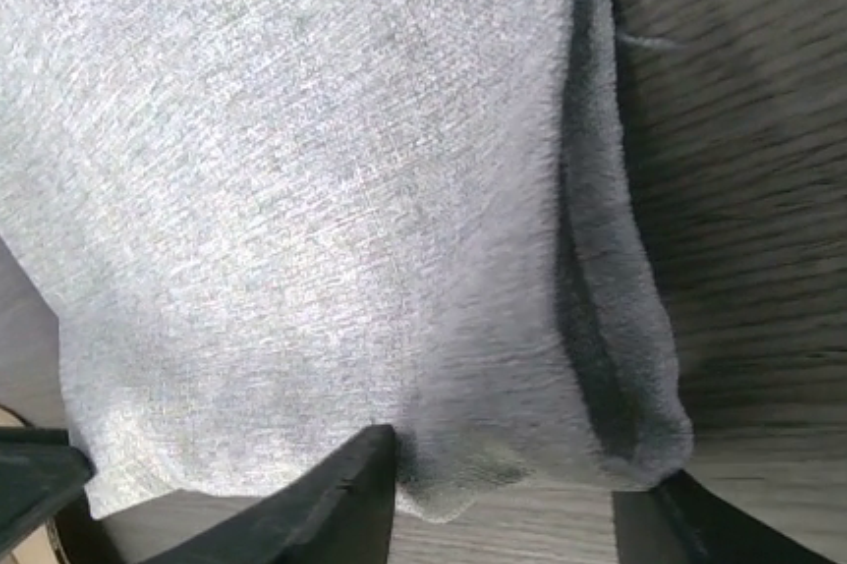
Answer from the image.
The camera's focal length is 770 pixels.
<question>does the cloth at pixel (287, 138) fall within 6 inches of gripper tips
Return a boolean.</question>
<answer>True</answer>
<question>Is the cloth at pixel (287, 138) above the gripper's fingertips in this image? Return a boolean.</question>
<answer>True</answer>
